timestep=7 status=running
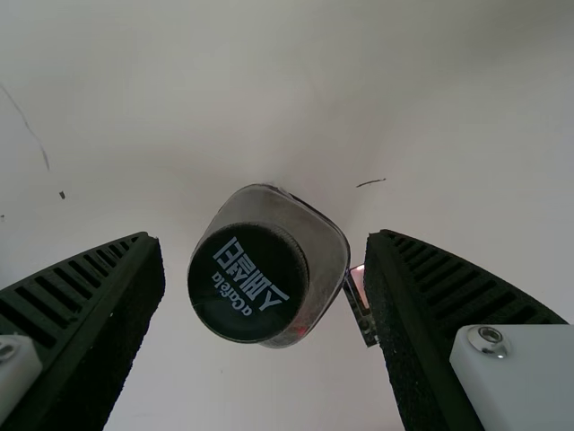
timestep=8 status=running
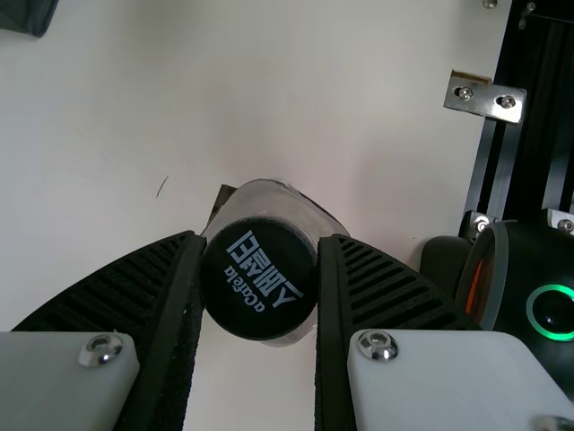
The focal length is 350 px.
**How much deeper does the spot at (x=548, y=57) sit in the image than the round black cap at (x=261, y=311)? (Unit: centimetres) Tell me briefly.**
21.5 cm behind.

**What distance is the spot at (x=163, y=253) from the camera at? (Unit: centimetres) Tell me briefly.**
Estimated at 11.1 cm.

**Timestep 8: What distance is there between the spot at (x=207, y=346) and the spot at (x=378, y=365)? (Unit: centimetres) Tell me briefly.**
Looks like 28.2 cm.

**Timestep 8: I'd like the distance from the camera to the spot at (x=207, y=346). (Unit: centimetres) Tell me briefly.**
31.5 cm, roughly.

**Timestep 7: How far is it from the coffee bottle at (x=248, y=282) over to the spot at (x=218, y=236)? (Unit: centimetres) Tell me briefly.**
Looks like 1.8 cm.

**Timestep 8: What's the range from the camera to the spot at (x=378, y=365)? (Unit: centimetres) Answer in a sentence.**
I'd estimate 6.4 cm.

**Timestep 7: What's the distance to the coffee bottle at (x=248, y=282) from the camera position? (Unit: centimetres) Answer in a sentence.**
The depth is 11.0 cm.

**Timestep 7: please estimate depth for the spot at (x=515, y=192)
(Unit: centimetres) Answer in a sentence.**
Its depth is about 26.0 cm.

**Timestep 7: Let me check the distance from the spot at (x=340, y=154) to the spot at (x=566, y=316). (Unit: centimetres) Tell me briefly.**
Around 20.5 cm, point to point.

